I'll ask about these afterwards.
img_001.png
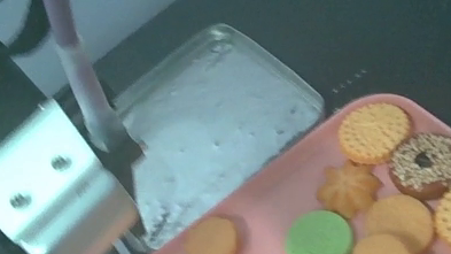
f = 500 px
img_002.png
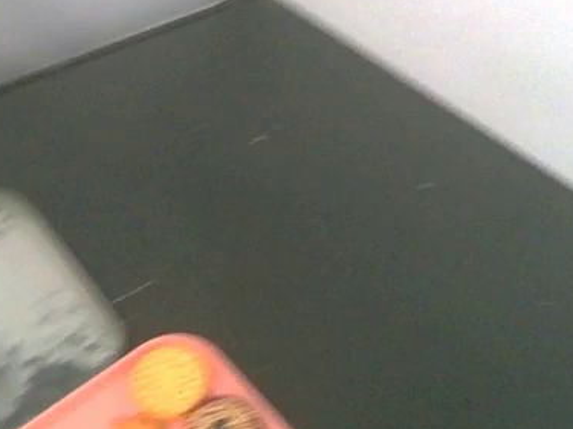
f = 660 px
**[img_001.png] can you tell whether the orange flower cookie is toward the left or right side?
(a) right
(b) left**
(a) right

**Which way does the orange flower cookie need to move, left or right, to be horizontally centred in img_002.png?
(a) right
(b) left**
(a) right

